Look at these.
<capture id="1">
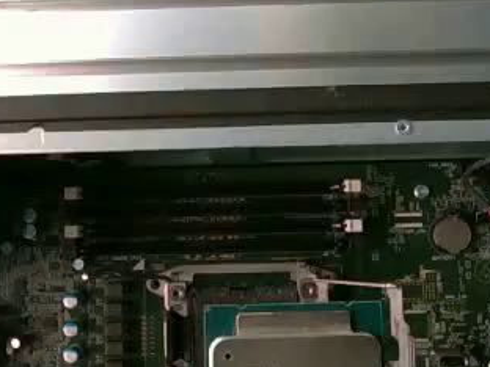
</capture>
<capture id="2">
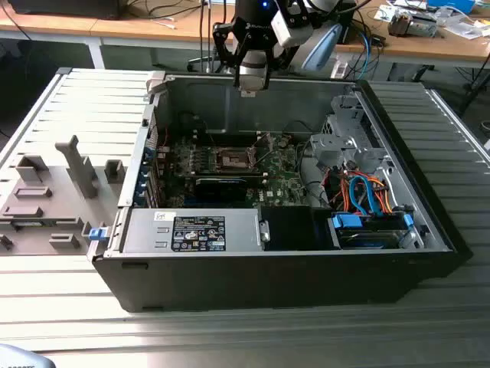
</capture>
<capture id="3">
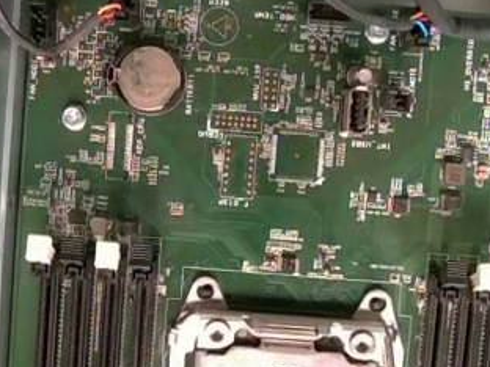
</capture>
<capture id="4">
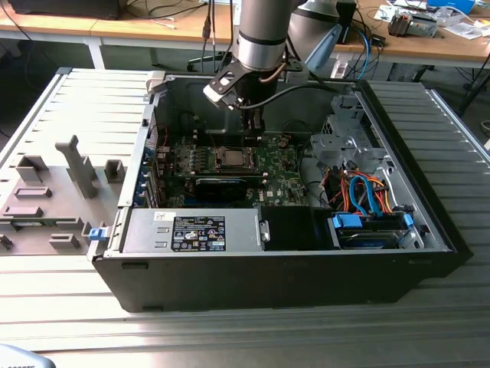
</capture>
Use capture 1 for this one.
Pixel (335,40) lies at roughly 358mm from the camera.
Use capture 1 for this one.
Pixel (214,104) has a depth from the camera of 194mm.
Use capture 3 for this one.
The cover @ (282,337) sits 199mm from the camera.
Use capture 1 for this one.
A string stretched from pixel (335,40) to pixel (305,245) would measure 121mm.
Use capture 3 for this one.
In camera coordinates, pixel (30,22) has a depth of 193mm.
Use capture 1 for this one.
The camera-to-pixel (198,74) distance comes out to 360mm.
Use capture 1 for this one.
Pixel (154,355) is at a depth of 339mm.
